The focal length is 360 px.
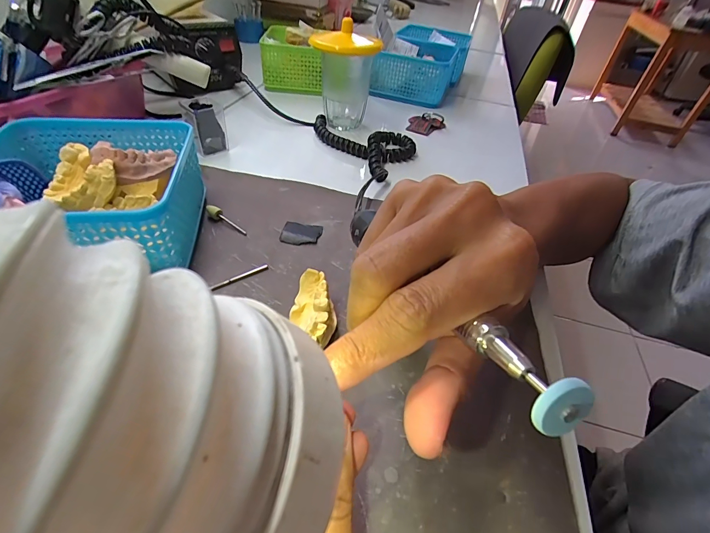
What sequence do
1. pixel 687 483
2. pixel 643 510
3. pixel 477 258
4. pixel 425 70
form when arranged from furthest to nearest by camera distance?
pixel 425 70 > pixel 643 510 > pixel 687 483 > pixel 477 258

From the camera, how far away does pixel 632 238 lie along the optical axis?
0.298m

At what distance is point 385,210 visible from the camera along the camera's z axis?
169 millimetres

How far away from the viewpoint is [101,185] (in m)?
0.245

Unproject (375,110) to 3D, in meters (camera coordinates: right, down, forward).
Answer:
(0.032, -0.242, 0.556)

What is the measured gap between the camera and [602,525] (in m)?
0.353

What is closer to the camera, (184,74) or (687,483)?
(687,483)

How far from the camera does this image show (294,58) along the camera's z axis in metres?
0.521

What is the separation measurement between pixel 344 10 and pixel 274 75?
56.4 centimetres

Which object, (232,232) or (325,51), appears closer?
(232,232)

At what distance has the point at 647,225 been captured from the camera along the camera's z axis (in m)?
0.290

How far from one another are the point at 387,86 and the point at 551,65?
2.000 ft

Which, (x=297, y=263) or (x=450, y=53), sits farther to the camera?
(x=450, y=53)

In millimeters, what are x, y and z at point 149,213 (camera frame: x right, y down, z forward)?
(-119, -31, 208)

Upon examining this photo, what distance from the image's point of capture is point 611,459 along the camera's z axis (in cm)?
41.8

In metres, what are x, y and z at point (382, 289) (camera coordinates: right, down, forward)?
(0.009, 0.008, 0.125)

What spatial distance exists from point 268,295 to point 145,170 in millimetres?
136

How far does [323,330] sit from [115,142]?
24.3 cm

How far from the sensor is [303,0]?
0.795 meters

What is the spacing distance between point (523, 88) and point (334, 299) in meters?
0.920

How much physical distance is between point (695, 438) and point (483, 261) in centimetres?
25.8

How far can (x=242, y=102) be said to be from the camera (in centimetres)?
50.3

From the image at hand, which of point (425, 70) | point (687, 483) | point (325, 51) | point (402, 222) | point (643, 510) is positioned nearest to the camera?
point (402, 222)
